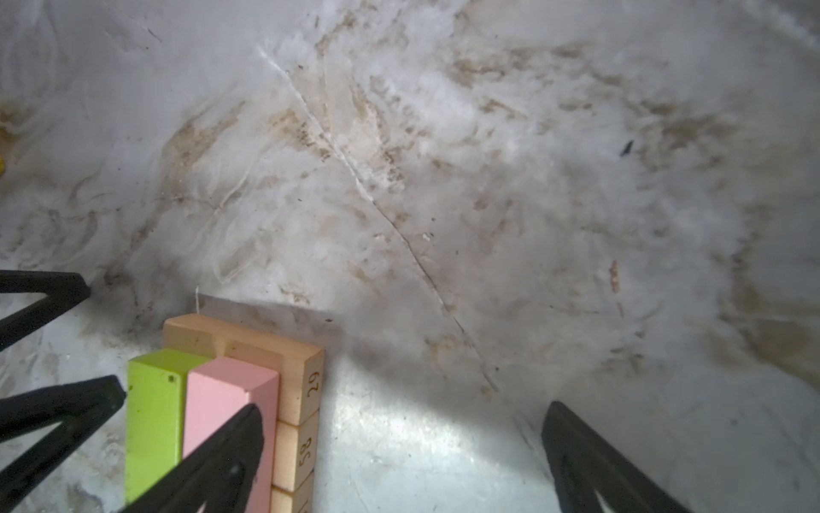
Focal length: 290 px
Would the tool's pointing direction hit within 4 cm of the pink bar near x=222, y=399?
No
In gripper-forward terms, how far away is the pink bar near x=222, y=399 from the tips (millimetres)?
Roughly 8 mm
